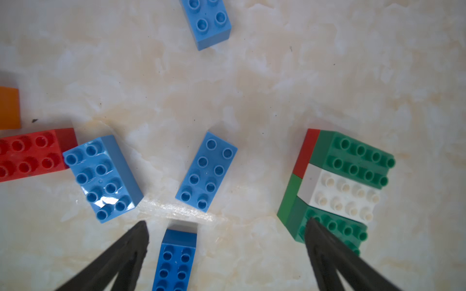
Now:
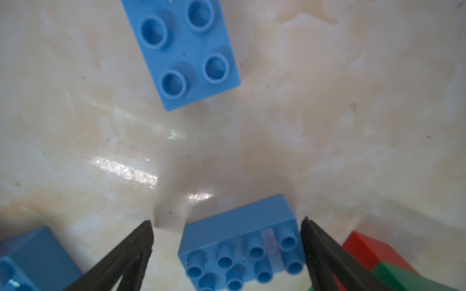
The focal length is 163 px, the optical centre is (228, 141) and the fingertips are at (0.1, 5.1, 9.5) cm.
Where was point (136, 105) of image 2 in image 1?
[176, 50]
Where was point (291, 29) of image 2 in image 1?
[253, 11]
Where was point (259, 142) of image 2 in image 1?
[244, 70]
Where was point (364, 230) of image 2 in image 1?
[314, 126]
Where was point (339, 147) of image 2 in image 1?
[288, 72]
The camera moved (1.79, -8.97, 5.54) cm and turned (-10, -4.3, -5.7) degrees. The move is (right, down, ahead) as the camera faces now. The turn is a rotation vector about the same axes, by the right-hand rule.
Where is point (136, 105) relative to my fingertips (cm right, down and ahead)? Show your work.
In image 1: (176, 50)
Lens distortion: small, but non-square pixels can throw off triangulation
Depth ≈ 8.2 cm
Right of the camera = (x - centre x) · depth / focal length = (136 - 228) · 8.2 / 163 = -4.6 cm
Down from the camera = (y - centre y) · depth / focal length = (105 - 141) · 8.2 / 163 = -1.8 cm
Offset = (right, down, depth) - fingertips = (-4.6, -1.8, 8.2) - (0.1, 5.1, 9.5) = (-4.7, -6.9, -1.3) cm
Between the fingers? no
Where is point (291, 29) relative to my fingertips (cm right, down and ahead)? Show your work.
In image 1: (253, 11)
Lens distortion: small, but non-square pixels can throw off triangulation
Depth ≈ 7.6 cm
Right of the camera ≈ 3.0 cm
Down from the camera ≈ -4.9 cm
Offset = (right, down, depth) - fingertips = (3.0, -4.9, 7.6) - (0.1, 5.1, 9.5) = (2.9, -10.0, -1.9) cm
Between the fingers? no
